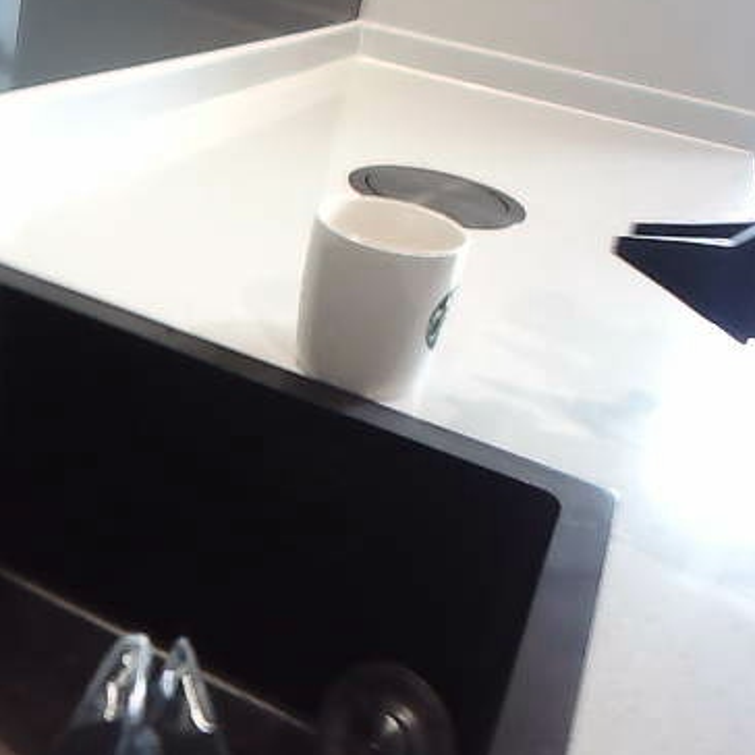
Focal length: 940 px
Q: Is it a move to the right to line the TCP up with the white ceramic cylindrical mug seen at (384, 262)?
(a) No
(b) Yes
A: b
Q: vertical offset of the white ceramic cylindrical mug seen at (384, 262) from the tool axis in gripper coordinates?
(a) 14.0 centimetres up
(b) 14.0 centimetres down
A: b
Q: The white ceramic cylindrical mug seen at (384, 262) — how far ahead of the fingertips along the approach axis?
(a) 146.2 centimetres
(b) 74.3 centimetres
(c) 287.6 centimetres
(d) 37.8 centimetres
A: d
